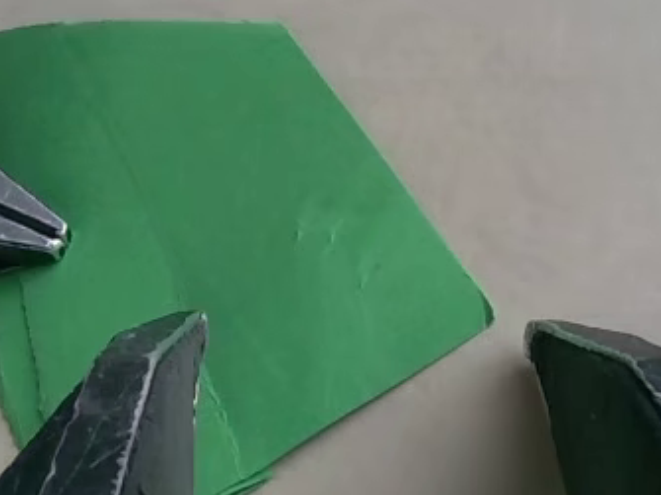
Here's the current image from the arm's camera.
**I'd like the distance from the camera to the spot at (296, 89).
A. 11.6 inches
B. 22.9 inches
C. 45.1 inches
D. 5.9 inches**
D.

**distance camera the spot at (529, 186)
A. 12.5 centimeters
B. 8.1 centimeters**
A.

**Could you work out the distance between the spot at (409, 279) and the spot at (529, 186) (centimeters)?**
2.6 centimeters

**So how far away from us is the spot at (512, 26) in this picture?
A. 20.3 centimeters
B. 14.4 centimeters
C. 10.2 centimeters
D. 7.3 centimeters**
B.

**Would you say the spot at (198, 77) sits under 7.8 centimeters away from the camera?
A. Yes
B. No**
B.

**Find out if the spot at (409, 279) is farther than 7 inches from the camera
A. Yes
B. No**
B.

